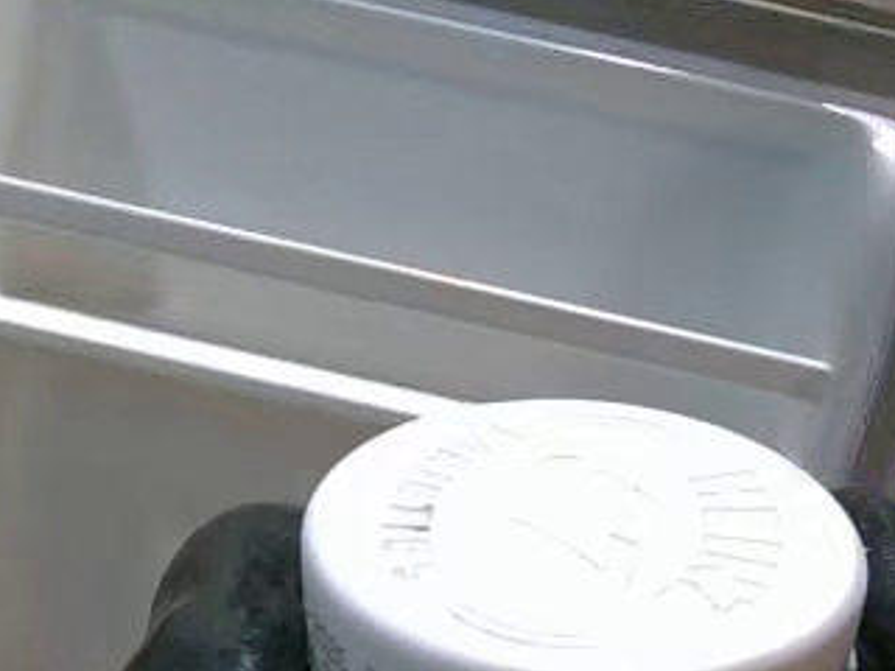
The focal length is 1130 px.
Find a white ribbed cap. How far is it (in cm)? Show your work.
Location: (585, 610)
Opposite edges: (314, 657), (848, 657)
Span in pixels = 848 - 314 = 534 px
True span ~ 3.3 cm
Distance = focal length * true span / span in pixels = 1130 * 3.3 / 534 = 7.0 cm
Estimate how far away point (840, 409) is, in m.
0.373
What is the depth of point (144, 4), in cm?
41.9
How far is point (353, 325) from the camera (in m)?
0.395
